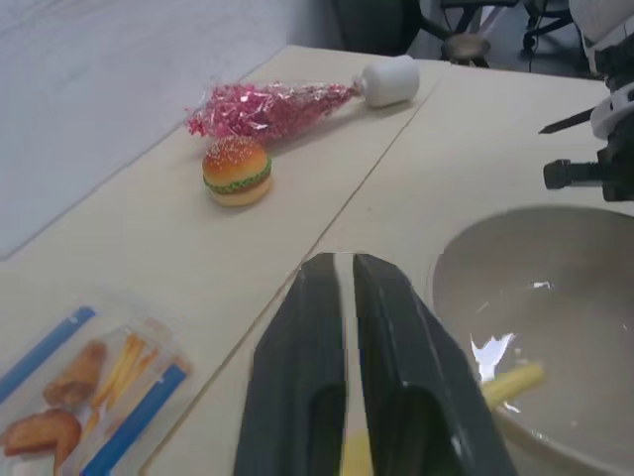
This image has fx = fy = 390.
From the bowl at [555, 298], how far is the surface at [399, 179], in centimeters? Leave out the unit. 26.4
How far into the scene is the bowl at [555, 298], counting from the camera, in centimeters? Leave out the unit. 25.2
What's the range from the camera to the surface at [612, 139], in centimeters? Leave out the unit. 22.8
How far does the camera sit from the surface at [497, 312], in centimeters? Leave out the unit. 24.9
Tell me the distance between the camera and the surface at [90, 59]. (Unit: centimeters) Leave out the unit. 54.4
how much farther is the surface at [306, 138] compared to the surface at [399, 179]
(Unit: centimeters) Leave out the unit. 9.0
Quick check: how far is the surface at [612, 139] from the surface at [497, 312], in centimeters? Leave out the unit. 12.4
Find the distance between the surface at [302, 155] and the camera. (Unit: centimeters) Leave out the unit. 54.9
